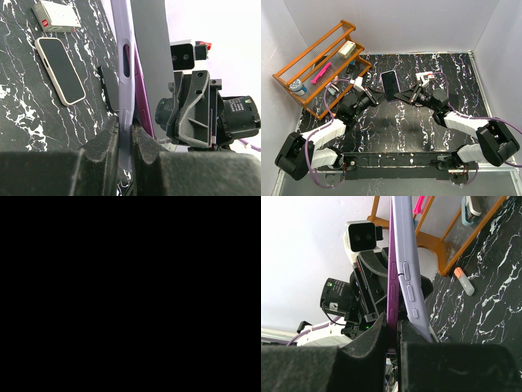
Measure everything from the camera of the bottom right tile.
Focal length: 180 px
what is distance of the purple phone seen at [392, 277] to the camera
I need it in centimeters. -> Roughly 12.2 cm.
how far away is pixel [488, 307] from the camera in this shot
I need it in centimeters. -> Roughly 36.3 cm.
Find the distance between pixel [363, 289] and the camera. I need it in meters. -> Roughly 0.252 m.
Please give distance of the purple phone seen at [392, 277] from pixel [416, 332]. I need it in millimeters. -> Roughly 43 mm.
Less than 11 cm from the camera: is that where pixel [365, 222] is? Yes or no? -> No.
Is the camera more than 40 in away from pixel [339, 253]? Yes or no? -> No.
